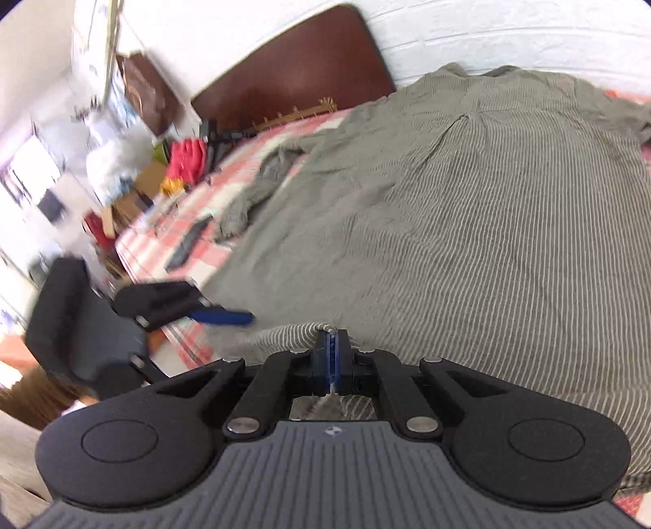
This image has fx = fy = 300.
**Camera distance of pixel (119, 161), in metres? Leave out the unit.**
1.188

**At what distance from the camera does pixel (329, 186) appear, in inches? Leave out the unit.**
17.1

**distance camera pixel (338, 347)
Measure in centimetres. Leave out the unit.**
11.3

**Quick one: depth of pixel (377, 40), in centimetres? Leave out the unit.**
49.5

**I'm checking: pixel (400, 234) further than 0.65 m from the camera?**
No

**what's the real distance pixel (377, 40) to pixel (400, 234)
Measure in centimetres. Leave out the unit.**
46.9

